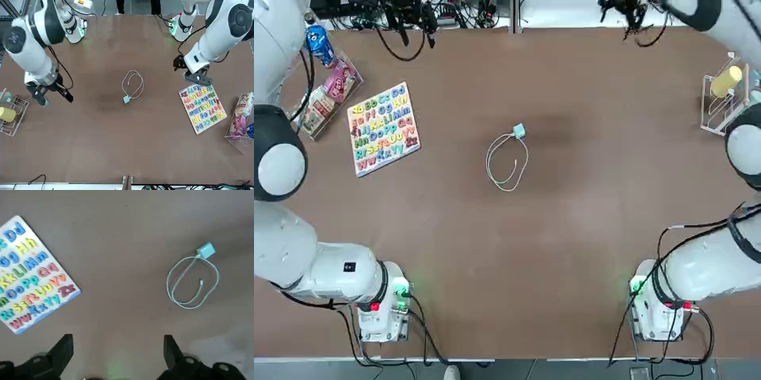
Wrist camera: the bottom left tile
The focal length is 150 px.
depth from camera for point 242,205 0.510 meters
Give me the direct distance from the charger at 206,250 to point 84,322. 0.503 meters
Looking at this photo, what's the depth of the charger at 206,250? 0.514 meters
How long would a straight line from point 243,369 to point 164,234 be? 0.742 meters
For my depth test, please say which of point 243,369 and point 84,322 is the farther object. point 243,369
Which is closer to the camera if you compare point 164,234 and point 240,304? point 164,234
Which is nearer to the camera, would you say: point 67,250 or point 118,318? point 67,250
